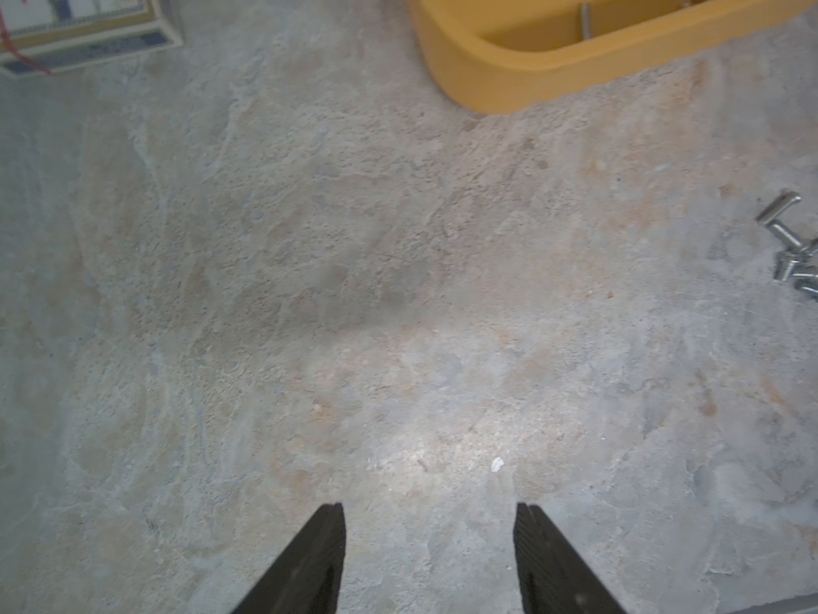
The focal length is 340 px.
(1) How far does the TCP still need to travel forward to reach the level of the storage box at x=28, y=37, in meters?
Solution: The axial distance from the jaws to the storage box at x=28, y=37 is 0.133 m.
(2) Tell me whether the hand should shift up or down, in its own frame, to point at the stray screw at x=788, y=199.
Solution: In gripper coordinates, the vertical direction toward the stray screw at x=788, y=199 is up.
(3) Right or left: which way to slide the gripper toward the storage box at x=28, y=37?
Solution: To reach the storage box at x=28, y=37, the hand has to go left.
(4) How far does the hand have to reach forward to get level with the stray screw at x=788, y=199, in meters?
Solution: Projected onto the approach axis, the distance from the fingertips to the stray screw at x=788, y=199 comes to 0.140 m.
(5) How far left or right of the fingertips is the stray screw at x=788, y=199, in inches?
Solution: The lateral offset of the stray screw at x=788, y=199 from the gripper fingertips is 7.9 in right.
